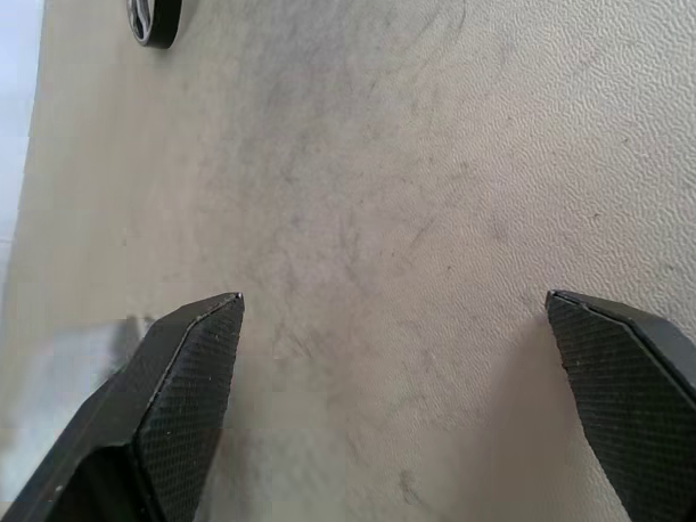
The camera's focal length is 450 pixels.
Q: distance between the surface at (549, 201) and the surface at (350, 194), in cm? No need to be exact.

6 centimetres

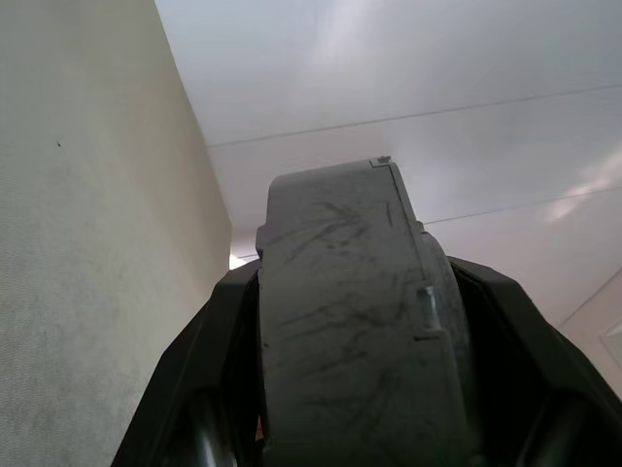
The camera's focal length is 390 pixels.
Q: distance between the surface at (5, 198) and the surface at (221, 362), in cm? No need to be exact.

19 centimetres

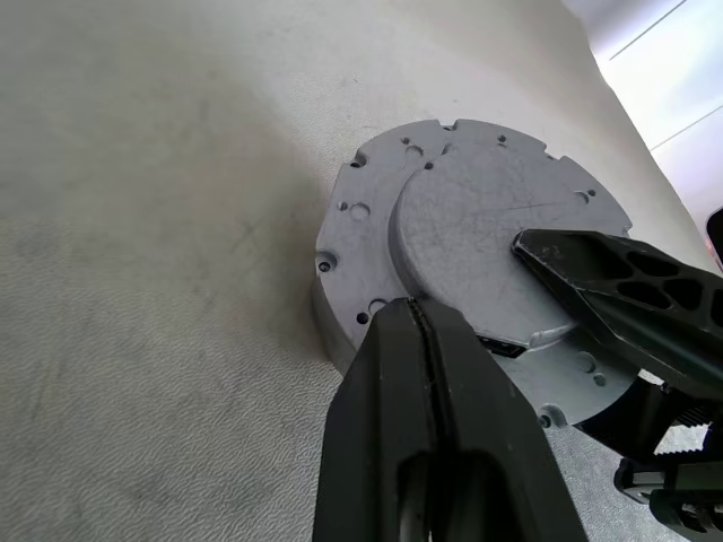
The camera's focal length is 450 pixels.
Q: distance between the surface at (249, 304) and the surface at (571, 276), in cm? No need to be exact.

8 centimetres

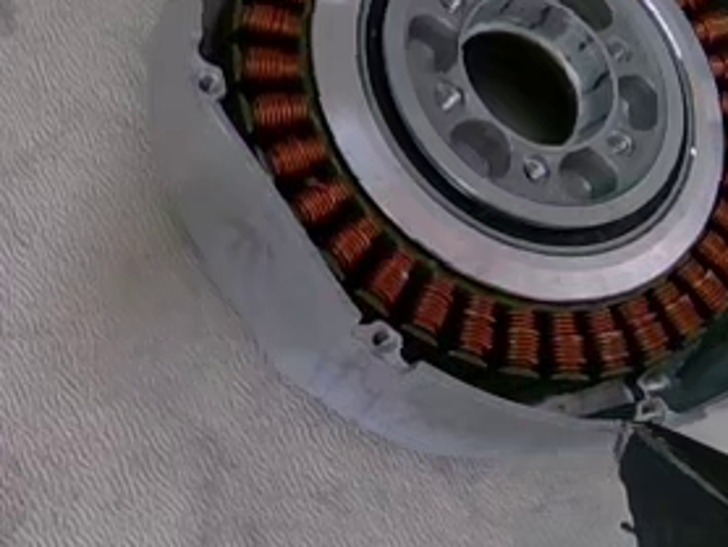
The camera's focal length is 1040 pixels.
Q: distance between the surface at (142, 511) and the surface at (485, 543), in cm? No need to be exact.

5 centimetres

